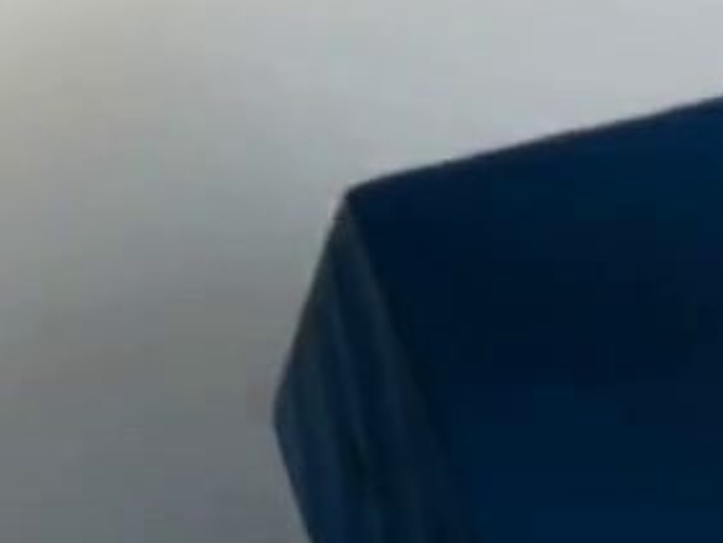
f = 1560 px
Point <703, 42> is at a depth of 25.2 centimeters.
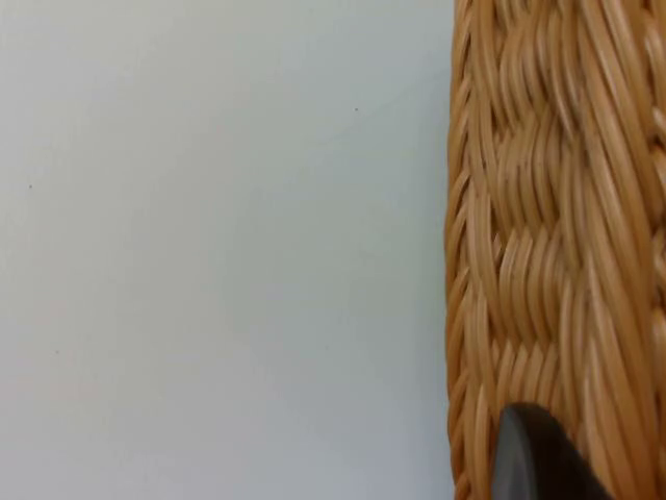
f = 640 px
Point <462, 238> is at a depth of 16.4 centimeters.
